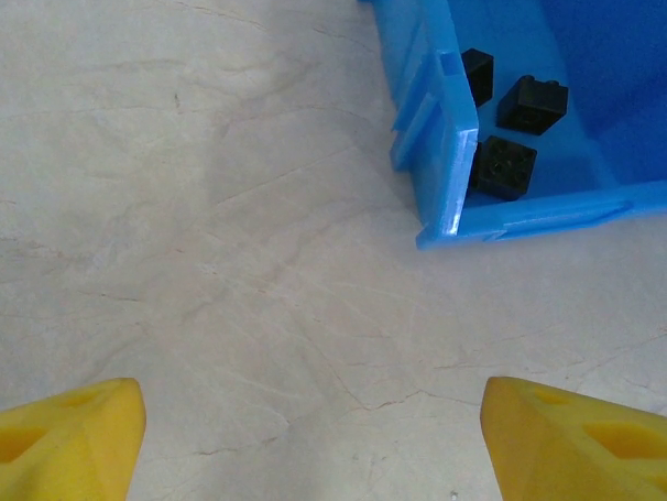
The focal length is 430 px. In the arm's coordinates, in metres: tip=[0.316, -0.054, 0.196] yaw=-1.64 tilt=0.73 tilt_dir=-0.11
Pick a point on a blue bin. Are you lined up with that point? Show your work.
Blue bin: pixel (587, 32)
Where the gripper would land, going straight down: (299, 374)
Gap right in the picture ≈ 0.184 m
Gap up in the picture ≈ 0.209 m
Picture right, in the arm's axes = (cos(yaw), sin(yaw)) = (cos(-1.64), sin(-1.64)) = (-0.069, -0.998)
Picture up, in the arm's axes = (-sin(yaw), cos(yaw)) = (0.998, -0.069)
Move = gap right · picture right + gap up · picture up = 0.184 · (-0.069, -0.998) + 0.209 · (0.998, -0.069) = (0.196, -0.198) m
New position = tip + move = (0.316, -0.054) + (0.196, -0.198) = (0.512, -0.252) m
Distance to move = √(0.196² + (-0.198)²) = 0.279 m
Lined up (within 0.02 m)? 0.279 ≥ 0.02, so no
